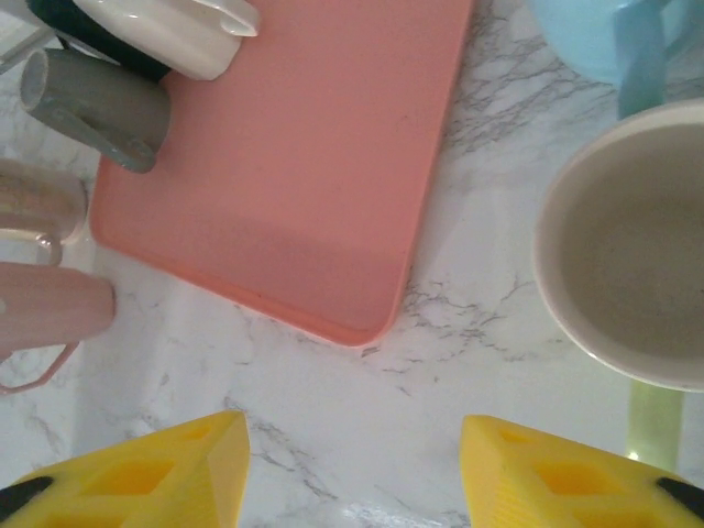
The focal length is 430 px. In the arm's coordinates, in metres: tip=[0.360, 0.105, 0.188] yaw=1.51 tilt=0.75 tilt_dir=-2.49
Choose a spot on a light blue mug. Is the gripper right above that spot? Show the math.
Light blue mug: at (616, 39)
Spot straight below the gripper: (519, 364)
Error right in the image ≈ 0.055 m
Error up in the image ≈ 0.120 m
Image right, in the arm's axes = (cos(yaw), sin(yaw)) = (cos(1.51), sin(1.51)) = (0.061, 0.998)
Image up, in the arm's axes = (-sin(yaw), cos(yaw)) = (-0.998, 0.061)
Move = error right * image right + error up * image up = 0.055 * (0.061, 0.998) + 0.120 * (-0.998, 0.061) = (-0.116, 0.062) m
Target = tip + move = (0.360, 0.105) + (-0.116, 0.062) = (0.244, 0.167) m
Length of the move = sqrt((-0.116)^2 + 0.062^2) = 0.132 m
Lined up (within 0.02 m)? 0.132 >= 0.02, so no
